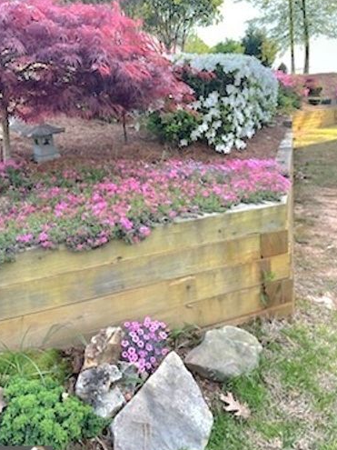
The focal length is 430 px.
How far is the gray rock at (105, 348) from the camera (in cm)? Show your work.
Edge pixels: (120, 327), (82, 369)
Physical span ~ 22.9 cm
Apparent span = sqrt((120 - 82)**2 + (369 - 327)**2) = 57 px
Distance from the camera = focal length * physical span / apparent span = 430 * 22.9 / 57 = 172.8 cm
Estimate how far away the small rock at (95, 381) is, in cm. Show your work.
Edge pixels: (75, 394), (118, 366)
Physical span ~ 19.1 cm
Apparent span = sqrt((118 - 75)**2 + (394 - 366)**2) = 51 px
Distance from the camera = focal length * physical span / apparent span = 430 * 19.1 / 51 = 161.0 cm
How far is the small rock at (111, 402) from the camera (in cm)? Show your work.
Edge pixels: (94, 412), (124, 395)
Physical span ~ 12.5 cm
Apparent span = sqrt((124 - 94)**2 + (412 - 395)**2) = 34 px
Distance from the camera = focal length * physical span / apparent span = 430 * 12.5 / 34 = 158.1 cm
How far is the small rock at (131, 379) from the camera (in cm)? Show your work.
Edge pixels: (126, 362), (126, 401)
Physical span ~ 15.2 cm
Apparent span = 401 - 362 = 39 px
Distance from the camera = focal length * physical span / apparent span = 430 * 15.2 / 39 = 167.6 cm
